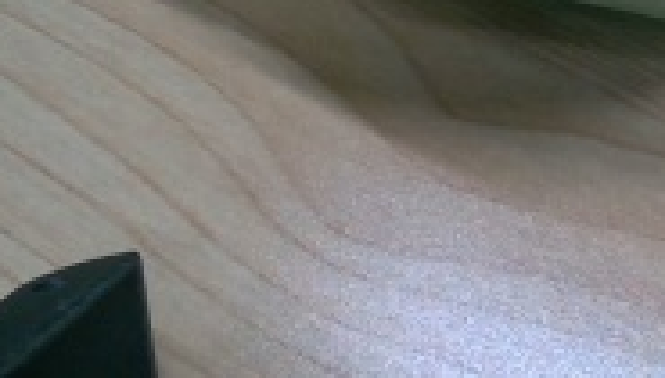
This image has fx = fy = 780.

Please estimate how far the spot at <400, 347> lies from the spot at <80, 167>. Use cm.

5.5 cm

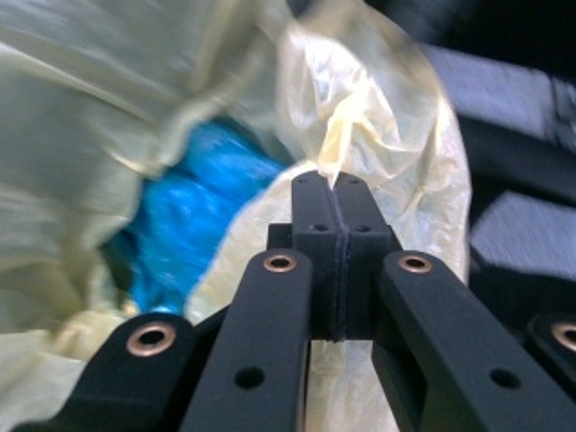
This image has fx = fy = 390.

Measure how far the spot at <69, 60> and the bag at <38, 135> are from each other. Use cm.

4.8 cm

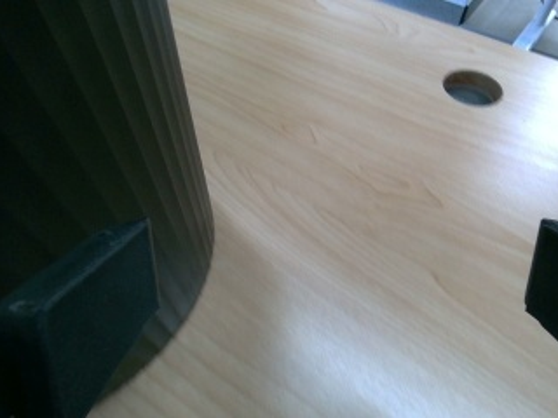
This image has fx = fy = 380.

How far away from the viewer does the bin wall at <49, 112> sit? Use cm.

10.2 cm

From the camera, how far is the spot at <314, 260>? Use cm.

22.3 cm

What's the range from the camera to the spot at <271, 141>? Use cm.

28.1 cm

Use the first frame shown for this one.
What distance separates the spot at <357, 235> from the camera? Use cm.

10.9 cm

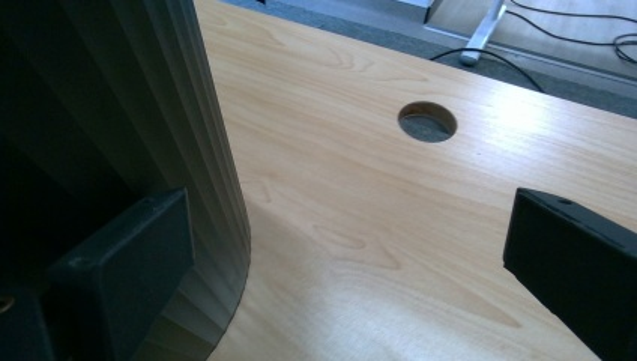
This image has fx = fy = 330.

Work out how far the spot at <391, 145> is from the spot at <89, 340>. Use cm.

23.7 cm

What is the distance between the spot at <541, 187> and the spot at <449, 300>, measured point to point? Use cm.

11.6 cm

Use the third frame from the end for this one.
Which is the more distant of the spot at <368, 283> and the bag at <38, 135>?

the bag at <38, 135>

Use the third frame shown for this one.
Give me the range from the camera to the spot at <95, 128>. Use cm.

10.6 cm

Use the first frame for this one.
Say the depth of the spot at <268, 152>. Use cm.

11.8 cm

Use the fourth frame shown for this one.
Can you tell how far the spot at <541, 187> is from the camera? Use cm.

23.6 cm

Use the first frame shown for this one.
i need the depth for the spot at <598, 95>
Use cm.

11.4 cm

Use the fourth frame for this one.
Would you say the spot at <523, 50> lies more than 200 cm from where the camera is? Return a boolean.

false

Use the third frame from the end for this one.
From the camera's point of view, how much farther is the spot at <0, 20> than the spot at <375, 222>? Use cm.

10.6 cm

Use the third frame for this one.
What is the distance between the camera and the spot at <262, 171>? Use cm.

26.4 cm

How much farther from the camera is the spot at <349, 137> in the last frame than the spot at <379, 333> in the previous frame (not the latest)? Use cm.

7.2 cm

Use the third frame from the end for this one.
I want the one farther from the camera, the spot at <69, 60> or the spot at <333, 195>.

the spot at <69, 60>

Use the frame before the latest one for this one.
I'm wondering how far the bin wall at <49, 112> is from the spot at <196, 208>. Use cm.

9.0 cm

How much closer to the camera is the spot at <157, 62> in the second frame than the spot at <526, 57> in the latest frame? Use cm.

112.2 cm

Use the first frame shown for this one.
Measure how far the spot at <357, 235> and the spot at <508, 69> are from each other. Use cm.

3.5 cm

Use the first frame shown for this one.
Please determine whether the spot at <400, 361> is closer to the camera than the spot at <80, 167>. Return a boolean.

true

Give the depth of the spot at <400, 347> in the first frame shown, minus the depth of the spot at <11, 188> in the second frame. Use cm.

-12.6 cm

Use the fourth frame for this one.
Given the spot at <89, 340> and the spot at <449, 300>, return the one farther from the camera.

the spot at <449, 300>

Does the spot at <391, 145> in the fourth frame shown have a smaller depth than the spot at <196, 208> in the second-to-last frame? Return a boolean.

false

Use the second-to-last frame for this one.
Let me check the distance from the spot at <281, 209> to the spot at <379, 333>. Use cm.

9.6 cm

